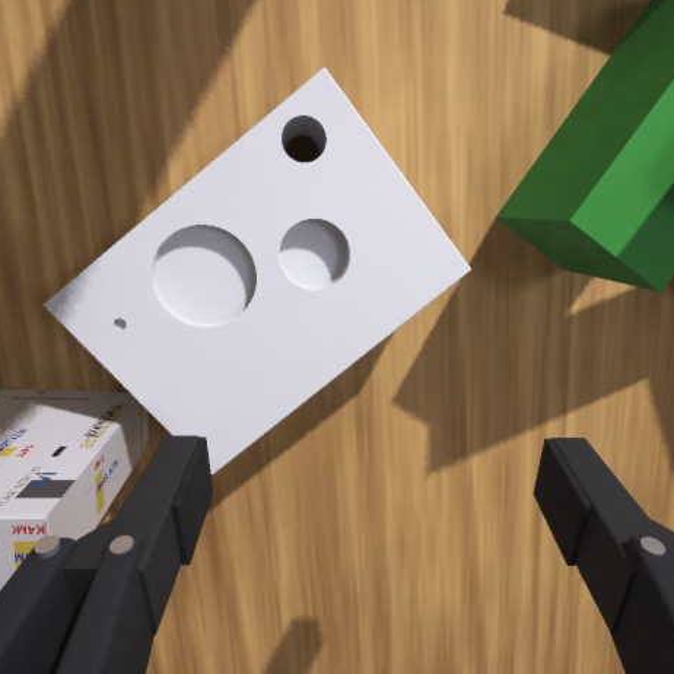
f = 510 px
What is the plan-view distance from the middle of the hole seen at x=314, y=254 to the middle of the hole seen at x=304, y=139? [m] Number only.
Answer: 0.037
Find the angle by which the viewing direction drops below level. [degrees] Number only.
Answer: 75
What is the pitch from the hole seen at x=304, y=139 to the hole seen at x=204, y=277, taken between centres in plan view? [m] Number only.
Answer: 0.056
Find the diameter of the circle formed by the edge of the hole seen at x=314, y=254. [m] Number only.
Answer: 0.024
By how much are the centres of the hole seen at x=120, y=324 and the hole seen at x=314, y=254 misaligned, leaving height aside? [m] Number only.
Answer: 0.070
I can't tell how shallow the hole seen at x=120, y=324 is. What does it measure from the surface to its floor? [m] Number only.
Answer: 0.004
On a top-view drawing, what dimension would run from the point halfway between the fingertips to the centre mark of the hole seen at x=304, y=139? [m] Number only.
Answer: 0.095
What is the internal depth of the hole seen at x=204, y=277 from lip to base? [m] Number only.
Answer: 0.006
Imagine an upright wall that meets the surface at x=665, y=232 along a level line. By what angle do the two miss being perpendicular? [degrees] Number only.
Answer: 0
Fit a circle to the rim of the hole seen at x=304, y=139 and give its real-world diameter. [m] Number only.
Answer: 0.015
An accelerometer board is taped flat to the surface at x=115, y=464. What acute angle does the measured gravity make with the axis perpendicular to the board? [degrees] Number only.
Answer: 90
